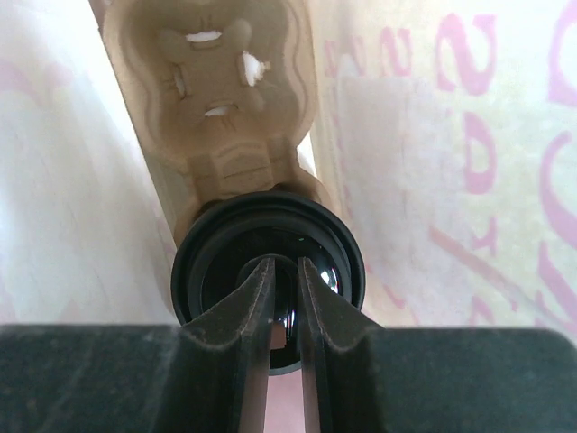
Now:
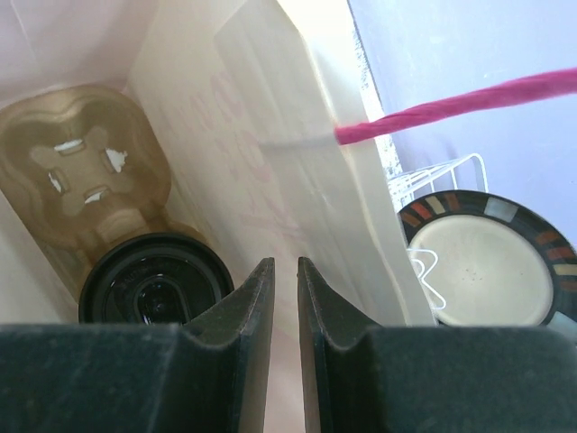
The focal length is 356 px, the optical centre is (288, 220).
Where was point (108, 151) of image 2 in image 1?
[246, 55]
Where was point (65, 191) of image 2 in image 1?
[186, 96]
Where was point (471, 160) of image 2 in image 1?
out of view
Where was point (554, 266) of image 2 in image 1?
out of view
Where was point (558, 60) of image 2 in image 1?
out of view
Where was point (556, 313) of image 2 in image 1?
out of view
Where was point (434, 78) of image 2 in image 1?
out of view
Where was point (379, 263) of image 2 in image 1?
out of view
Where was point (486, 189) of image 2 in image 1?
out of view
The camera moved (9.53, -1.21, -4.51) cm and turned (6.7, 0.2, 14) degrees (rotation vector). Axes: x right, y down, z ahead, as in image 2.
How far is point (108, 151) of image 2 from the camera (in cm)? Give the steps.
Match in image 1: (246, 55)
Lens distortion: small
Corrected for the turn = (246, 55) rotated by (-6.7, -0.2, -14) degrees = (214, 117)
Shift in x = 214 - 108 = 106 px
Pixels from centre = 214 - 288 = -74 px
Depth = (focal length * move right - pixels from centre * move ahead) / shift = (356 * 9.53 - (-74) * (-4.51)) / 106 = (3392.68 - 333.74) / 106 = 3058.94 / 106 = 28.9 cm
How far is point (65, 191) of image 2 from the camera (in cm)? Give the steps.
Match in image 1: (186, 96)
Lens distortion: small
Corrected for the turn = (186, 96) rotated by (-6.7, -0.2, -14) degrees = (166, 168)
Shift in x = 166 - 65 = 101 px
Pixels from centre = 166 - 288 = -122 px
Depth = (focal length * move right - pixels from centre * move ahead) / shift = (356 * 9.53 - (-122) * (-4.51)) / 101 = (3392.68 - 550.22) / 101 = 2842.46 / 101 = 28.1 cm
